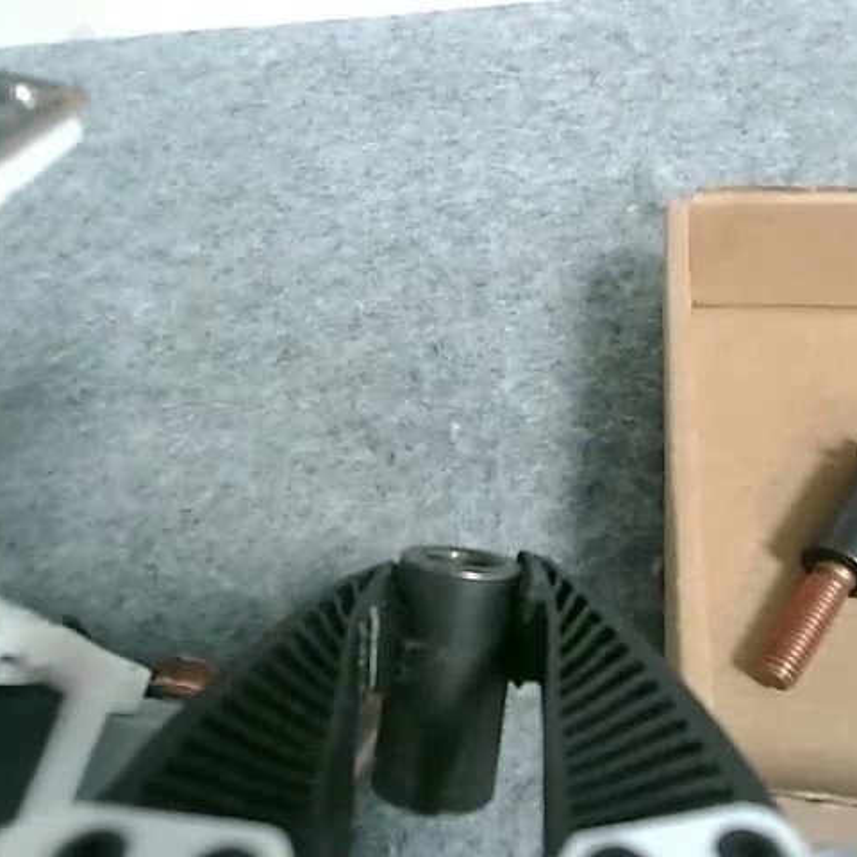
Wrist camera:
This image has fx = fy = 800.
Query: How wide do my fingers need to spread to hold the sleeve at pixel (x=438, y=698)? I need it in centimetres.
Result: Best guess: 1.7 centimetres.
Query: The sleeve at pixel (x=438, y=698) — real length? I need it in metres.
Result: Roughly 0.039 metres at its longest.
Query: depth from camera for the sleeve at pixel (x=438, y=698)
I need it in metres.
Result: Looks like 0.118 metres.
